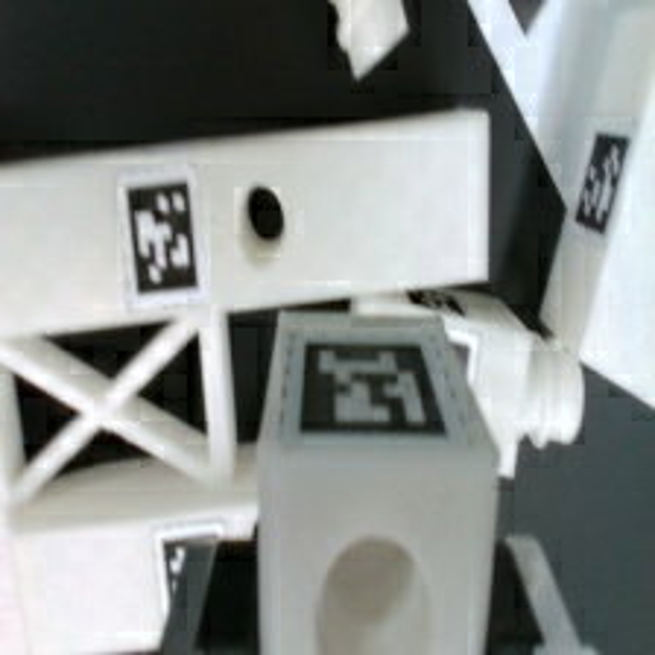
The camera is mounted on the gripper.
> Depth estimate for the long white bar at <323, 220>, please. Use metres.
0.156 metres
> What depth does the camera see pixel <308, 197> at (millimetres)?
154 millimetres
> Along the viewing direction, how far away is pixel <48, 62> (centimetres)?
17.2 centimetres
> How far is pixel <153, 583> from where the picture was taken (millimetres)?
171 millimetres
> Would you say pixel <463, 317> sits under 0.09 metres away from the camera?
No
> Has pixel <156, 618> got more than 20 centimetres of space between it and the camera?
No
